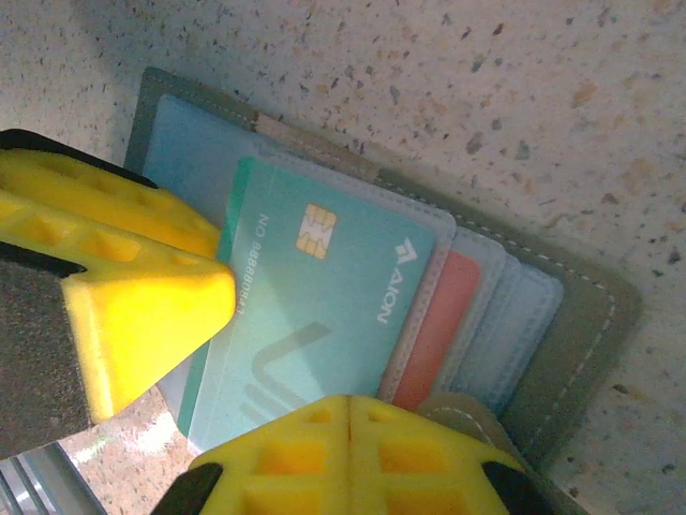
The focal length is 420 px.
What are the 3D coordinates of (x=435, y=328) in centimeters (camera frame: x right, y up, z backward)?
(1.8, -1.3, -8.4)

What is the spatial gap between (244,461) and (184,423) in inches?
2.83

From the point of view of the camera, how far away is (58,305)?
75mm

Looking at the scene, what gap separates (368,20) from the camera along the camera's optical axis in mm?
100

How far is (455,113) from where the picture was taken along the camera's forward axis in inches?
3.50

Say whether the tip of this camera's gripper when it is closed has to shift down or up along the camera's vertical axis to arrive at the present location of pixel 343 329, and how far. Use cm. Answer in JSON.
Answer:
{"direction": "up", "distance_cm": 2.0}

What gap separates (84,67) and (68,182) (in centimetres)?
12.0

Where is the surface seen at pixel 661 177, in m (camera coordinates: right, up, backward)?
(0.053, 0.014, -0.069)

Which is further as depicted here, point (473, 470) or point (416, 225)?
point (416, 225)

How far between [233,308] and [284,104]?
0.058 metres

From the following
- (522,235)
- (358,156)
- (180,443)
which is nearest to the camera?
(522,235)

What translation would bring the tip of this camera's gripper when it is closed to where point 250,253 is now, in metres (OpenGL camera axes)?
(-0.024, 0.037, -0.010)

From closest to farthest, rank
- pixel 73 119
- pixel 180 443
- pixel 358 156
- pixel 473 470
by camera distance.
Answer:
pixel 473 470
pixel 358 156
pixel 180 443
pixel 73 119

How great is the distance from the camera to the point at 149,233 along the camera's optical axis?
109 mm

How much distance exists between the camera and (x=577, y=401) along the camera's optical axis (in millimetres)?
77

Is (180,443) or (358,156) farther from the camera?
(180,443)

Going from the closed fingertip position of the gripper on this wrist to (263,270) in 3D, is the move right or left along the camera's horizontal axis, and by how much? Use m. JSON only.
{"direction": "left", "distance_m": 0.021}

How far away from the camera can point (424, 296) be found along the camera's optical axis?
84 millimetres

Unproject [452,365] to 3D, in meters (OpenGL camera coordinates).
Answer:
(0.022, -0.021, -0.084)

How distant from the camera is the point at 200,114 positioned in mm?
128

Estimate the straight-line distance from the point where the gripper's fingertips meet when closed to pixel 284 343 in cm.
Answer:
2.3

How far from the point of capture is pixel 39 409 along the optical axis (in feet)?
0.270

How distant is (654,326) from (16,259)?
0.359 ft

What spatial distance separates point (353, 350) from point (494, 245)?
37 millimetres

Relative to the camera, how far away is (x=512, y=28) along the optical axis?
8.1cm

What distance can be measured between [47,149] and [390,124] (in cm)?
9.4

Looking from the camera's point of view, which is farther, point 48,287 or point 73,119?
point 73,119
